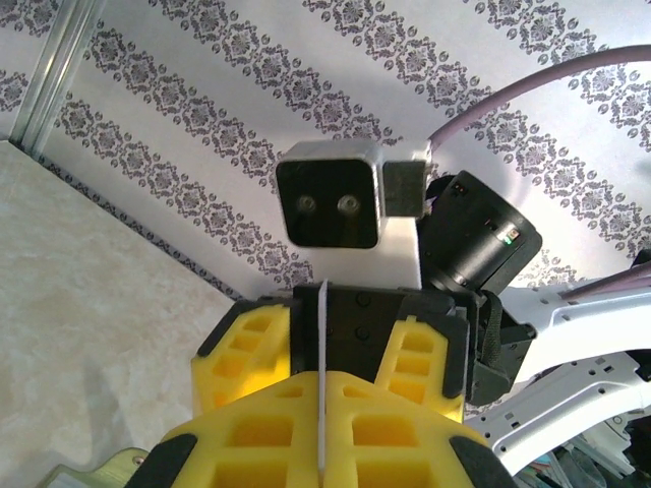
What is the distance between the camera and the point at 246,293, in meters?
The point at 246,293 sits about 0.755 meters away.
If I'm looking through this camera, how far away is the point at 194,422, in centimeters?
Around 6.8 centimeters.
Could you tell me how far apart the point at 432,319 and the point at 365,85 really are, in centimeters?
Approximately 55.3 centimeters.
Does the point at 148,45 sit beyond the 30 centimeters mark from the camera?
yes
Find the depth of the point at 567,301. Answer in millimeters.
Approximately 315 millimeters.
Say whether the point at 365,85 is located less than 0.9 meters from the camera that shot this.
yes
